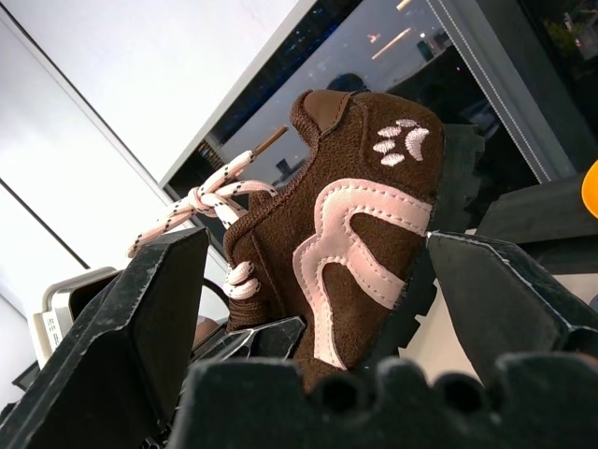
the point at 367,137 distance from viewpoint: 12.5 cm
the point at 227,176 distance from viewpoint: 15.1 cm
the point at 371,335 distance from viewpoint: 12.4 cm
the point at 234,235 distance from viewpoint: 13.1 cm
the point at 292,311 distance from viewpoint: 13.5 cm
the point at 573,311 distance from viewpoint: 6.1 cm
